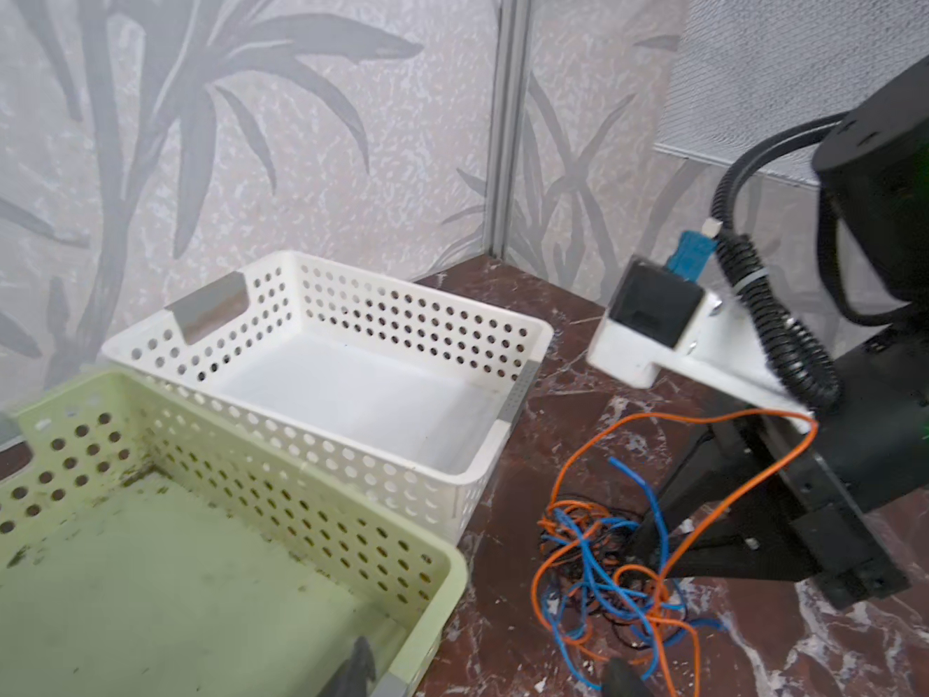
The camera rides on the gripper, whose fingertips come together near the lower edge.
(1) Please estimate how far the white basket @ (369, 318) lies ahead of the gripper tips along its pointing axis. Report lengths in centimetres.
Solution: Approx. 42.6 centimetres.
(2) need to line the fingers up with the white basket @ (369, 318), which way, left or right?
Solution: From what I can see, left.
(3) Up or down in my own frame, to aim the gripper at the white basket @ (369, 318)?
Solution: Move the gripper down.
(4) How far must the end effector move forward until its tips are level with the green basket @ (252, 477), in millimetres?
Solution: 198 millimetres along the approach axis.
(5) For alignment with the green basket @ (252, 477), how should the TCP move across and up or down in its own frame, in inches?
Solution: Shift 5.8 inches to the left and 3.3 inches down.
